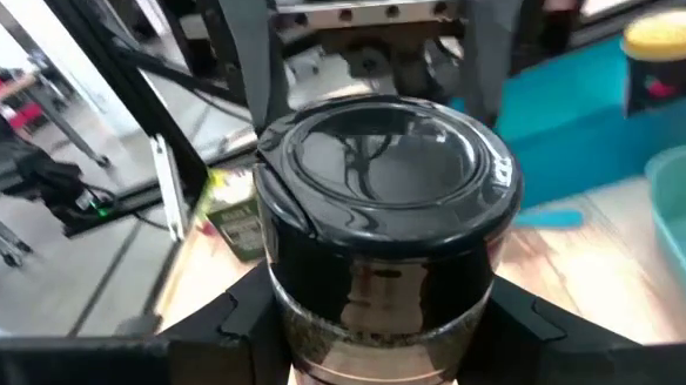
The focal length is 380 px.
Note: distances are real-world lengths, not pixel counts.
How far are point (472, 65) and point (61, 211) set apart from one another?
2.345 feet

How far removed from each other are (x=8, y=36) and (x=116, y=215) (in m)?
3.80

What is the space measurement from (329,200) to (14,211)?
4.43m

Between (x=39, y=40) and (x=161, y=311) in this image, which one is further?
(x=39, y=40)

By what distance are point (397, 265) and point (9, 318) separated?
311.4 cm

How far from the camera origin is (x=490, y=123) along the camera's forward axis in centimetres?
11.3

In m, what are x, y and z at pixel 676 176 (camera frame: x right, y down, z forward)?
(0.220, -0.010, 0.257)

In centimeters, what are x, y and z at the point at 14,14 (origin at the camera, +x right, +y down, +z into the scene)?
(-264.3, -143.3, 300.6)

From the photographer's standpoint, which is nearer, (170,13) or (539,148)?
(170,13)

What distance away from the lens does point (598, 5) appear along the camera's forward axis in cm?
54.6

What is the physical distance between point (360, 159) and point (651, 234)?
314 millimetres

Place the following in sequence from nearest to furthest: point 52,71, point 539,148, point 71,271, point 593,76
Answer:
point 539,148 < point 593,76 < point 71,271 < point 52,71

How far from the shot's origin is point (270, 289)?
0.251ft

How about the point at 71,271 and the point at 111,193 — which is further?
the point at 71,271

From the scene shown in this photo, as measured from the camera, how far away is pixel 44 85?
351.9cm

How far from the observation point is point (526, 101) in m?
0.40

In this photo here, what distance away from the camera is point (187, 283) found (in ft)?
1.44

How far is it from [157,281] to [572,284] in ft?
1.44

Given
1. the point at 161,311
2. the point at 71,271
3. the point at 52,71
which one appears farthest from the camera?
the point at 52,71

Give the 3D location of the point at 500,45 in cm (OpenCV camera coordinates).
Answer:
(5.1, -4.7, 12.4)

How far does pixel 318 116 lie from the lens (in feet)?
0.24

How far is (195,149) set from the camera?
0.61 metres

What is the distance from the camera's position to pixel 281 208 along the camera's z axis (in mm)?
54
